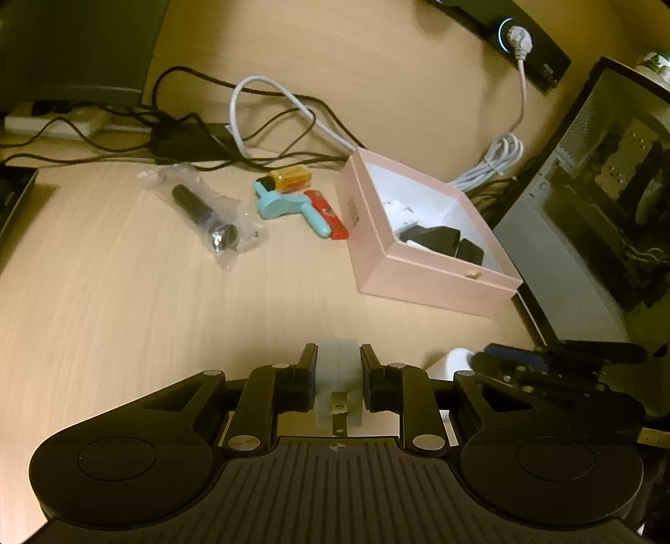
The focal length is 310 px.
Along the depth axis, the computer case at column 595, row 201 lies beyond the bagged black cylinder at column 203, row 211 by 8.8 cm.
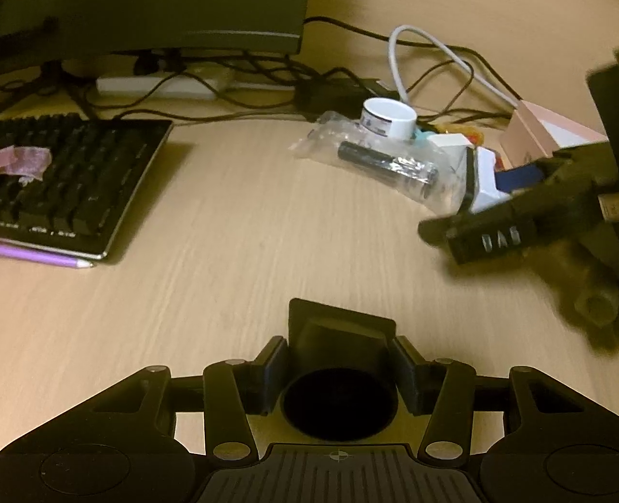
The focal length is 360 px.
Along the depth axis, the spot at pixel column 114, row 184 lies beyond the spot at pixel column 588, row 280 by 6.8 cm.
